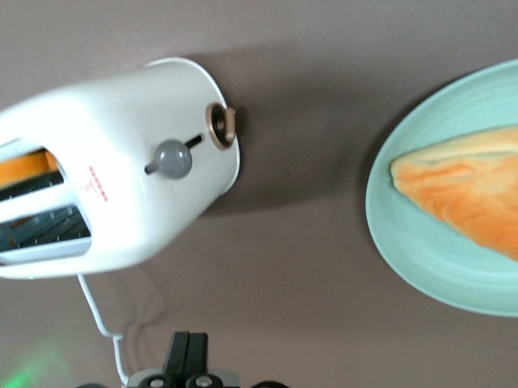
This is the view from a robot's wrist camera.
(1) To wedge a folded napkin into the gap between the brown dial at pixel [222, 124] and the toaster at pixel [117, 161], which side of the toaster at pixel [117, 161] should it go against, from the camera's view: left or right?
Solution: Right
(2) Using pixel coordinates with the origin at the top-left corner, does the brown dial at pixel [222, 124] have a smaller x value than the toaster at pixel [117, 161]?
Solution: No
